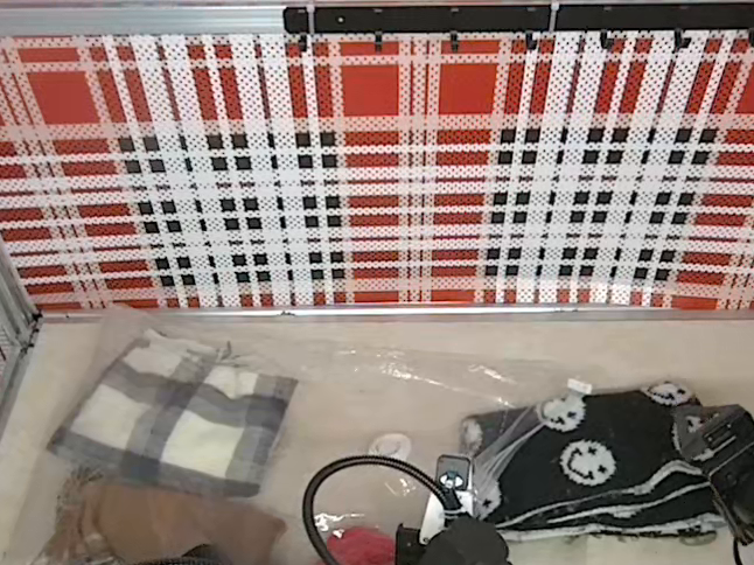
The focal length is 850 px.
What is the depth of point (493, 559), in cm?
72.5
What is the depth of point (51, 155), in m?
1.071
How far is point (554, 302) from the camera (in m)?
1.283
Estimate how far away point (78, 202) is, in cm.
113.0
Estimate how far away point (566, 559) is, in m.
0.980
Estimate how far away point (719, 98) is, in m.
1.024
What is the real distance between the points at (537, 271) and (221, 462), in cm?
55.0
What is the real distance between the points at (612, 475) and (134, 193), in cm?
70.6
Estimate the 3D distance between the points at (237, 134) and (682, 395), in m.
0.635
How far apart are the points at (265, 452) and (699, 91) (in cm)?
67.3
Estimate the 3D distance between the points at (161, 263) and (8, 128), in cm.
26.5
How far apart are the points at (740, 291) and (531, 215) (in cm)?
34.4
